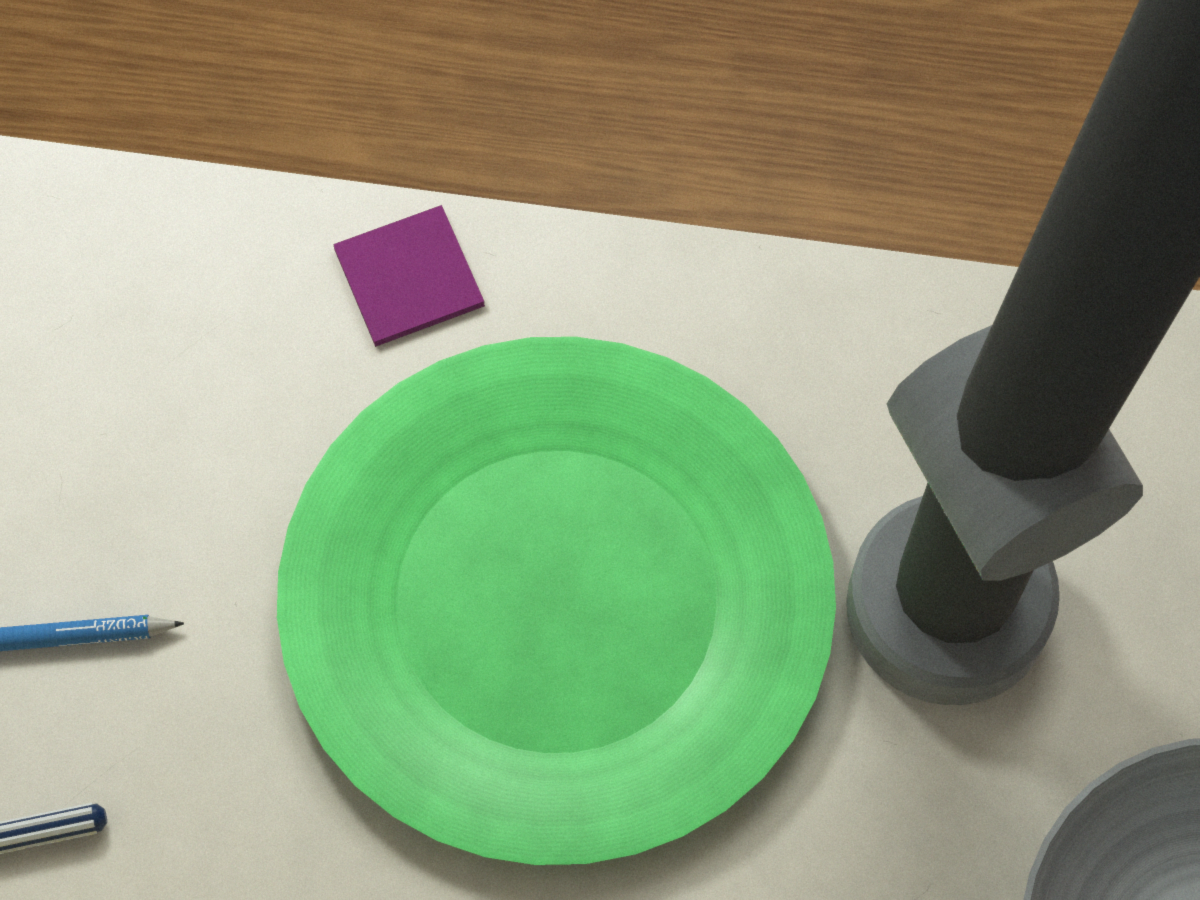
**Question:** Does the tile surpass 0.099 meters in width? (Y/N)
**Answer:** N

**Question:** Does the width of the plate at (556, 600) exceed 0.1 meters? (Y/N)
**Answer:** Y

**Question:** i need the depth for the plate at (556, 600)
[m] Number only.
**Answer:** 1.19

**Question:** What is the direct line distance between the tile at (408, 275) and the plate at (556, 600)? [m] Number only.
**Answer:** 0.19

